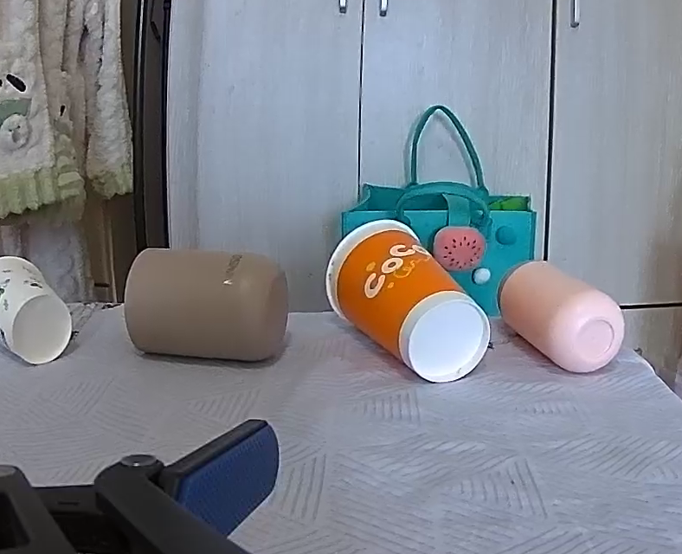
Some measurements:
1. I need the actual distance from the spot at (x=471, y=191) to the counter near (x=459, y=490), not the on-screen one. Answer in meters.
Around 0.77 m, point to point.
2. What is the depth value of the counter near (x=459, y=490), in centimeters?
About 29 cm from the camera.
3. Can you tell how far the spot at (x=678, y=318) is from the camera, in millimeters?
1210 mm from the camera.
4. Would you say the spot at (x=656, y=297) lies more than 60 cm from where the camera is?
yep
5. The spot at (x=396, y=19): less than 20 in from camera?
nope
